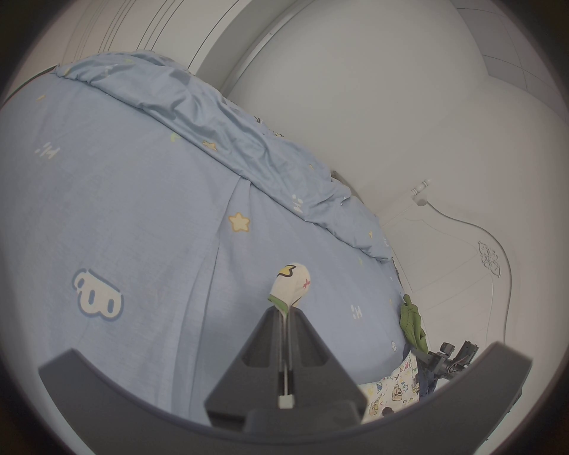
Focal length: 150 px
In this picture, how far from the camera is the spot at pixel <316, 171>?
About 51.7 cm.
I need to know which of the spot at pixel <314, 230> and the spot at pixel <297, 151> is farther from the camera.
Probably the spot at pixel <297, 151>.
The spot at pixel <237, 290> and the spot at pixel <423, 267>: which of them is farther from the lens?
The spot at pixel <423, 267> is the more distant one.
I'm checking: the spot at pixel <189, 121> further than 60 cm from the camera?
no
